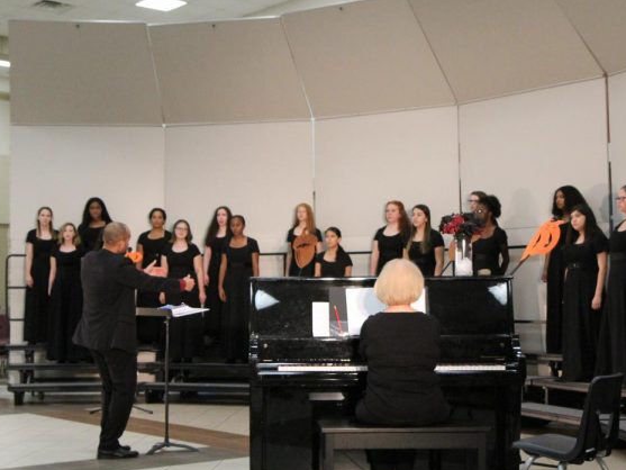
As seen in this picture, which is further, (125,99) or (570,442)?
(125,99)

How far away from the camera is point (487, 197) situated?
856cm

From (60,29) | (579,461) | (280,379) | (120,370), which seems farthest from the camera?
(60,29)

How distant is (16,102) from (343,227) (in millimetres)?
3774

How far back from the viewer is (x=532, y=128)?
8.76 metres

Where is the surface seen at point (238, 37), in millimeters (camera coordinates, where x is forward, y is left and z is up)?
(10003, 783, 2077)

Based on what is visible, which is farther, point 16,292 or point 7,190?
point 7,190

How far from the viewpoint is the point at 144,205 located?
1044cm

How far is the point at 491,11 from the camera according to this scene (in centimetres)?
857

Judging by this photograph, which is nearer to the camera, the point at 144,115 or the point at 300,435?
the point at 300,435

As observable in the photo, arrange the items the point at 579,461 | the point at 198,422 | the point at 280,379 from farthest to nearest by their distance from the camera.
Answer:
1. the point at 198,422
2. the point at 280,379
3. the point at 579,461

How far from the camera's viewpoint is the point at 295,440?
16.4 feet

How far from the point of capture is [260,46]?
9.97 m

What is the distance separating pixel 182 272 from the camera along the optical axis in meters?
9.56

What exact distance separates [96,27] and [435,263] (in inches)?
174

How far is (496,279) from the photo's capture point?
508 centimetres

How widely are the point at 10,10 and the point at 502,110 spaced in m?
8.19

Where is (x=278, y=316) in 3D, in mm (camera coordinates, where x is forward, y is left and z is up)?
(4994, 185, -432)

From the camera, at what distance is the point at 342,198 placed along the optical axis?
9.97 metres

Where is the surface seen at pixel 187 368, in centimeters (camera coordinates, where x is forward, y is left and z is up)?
(965, 130, -137)

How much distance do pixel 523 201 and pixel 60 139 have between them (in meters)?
5.00

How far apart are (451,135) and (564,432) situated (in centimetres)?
331

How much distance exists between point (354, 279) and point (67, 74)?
20.2ft
